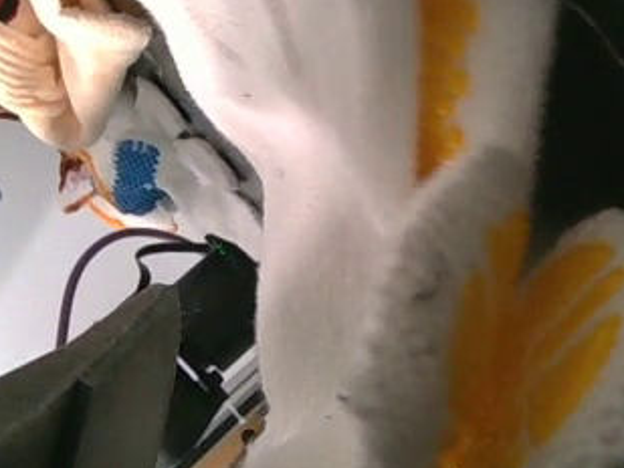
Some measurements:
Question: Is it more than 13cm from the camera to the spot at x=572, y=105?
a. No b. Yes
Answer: a.

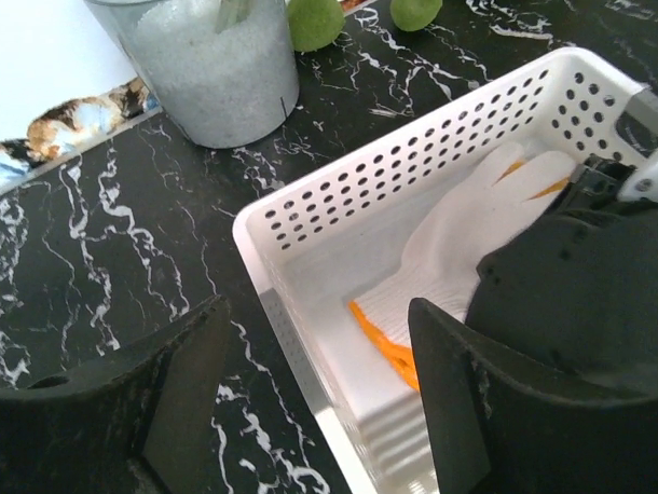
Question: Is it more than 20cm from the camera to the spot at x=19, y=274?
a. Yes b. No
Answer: a.

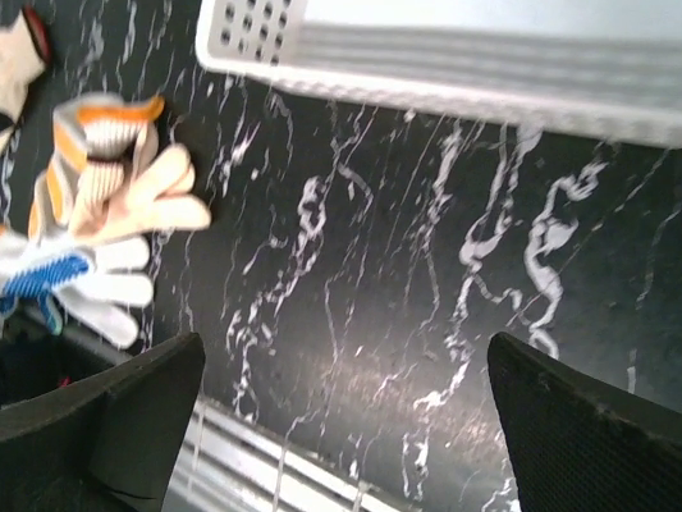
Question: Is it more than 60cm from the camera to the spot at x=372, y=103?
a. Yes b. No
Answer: b.

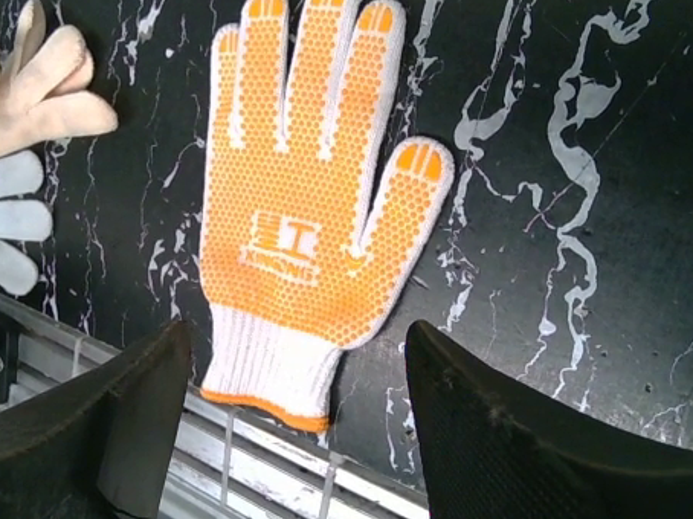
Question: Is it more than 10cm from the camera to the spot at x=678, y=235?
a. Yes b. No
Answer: a.

